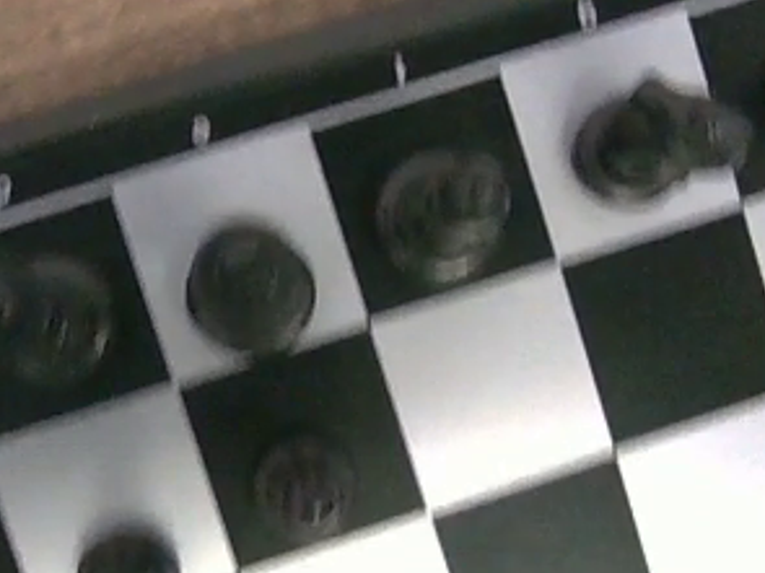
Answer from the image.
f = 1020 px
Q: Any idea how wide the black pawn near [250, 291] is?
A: 19 millimeters
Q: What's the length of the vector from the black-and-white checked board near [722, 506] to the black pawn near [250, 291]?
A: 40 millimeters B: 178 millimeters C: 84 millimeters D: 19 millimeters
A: C: 84 millimeters
